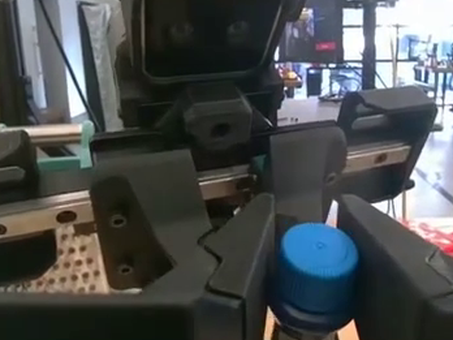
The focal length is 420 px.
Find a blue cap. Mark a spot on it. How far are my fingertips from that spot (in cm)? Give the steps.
Where the fingertips would meet: at (315, 211), depth ≈ 10.9 cm
Blue cap: at (319, 253), depth ≈ 8.5 cm
Forward = object depth - fingertip depth = 8.5 - 10.9 = -2.4 cm
Right of the fingertips ≈ -0.1 cm
Down from the fingertips ≈ 0.4 cm
Straight-line distance = √(forward² + right² + down²) = √((-2.4)² + (-0.1)² + 0.4²) = 2.4 cm
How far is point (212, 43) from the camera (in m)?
0.14
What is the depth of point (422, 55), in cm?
498.2
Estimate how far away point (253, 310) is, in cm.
7.2
